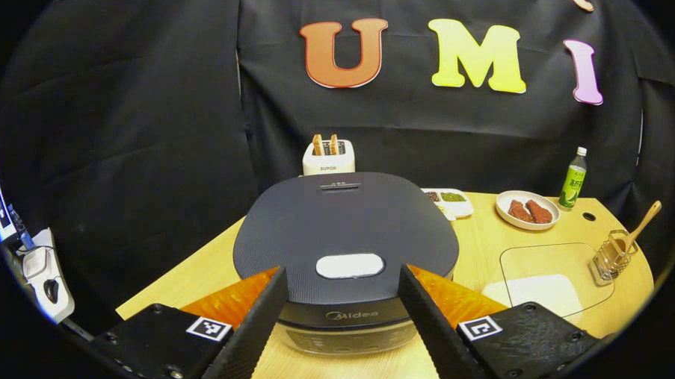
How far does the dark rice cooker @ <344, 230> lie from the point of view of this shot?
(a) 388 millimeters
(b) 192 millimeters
b
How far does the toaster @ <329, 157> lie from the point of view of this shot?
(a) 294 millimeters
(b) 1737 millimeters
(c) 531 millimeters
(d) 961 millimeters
c
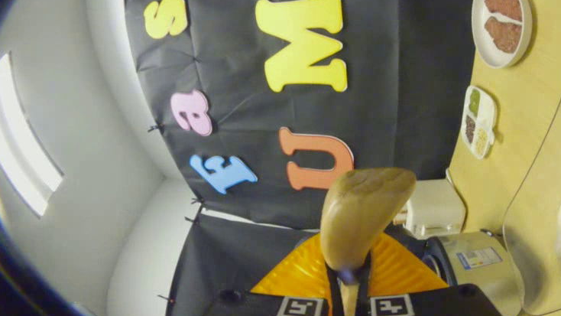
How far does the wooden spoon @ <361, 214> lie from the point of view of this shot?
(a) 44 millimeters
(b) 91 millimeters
b
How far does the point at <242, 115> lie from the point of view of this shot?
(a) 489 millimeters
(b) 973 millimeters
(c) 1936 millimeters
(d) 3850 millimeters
b
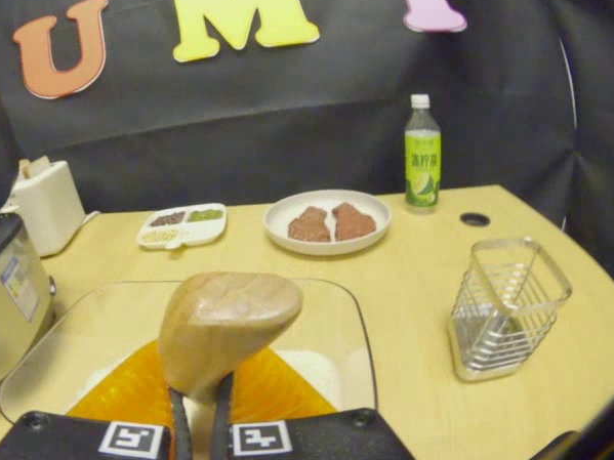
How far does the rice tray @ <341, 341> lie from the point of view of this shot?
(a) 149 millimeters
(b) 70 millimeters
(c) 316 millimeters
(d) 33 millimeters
c
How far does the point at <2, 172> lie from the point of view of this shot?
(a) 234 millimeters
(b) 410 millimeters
a
